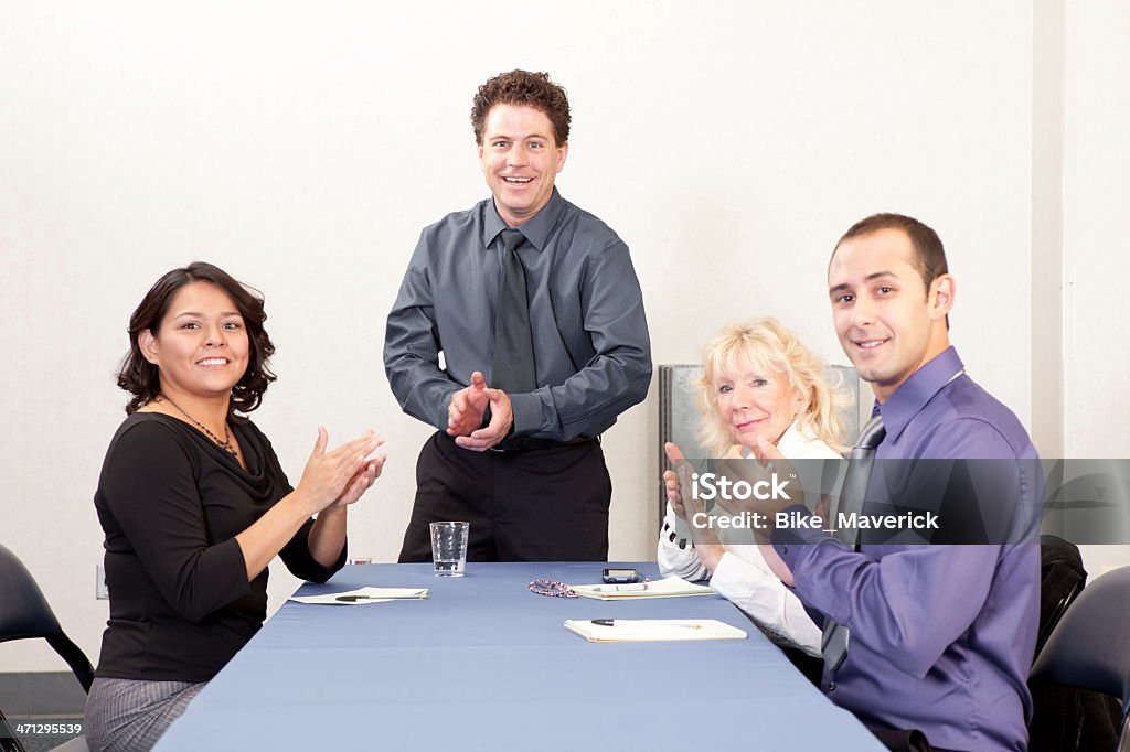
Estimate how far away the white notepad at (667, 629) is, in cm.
162.5
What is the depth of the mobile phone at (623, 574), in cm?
218.8
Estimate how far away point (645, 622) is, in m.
1.68
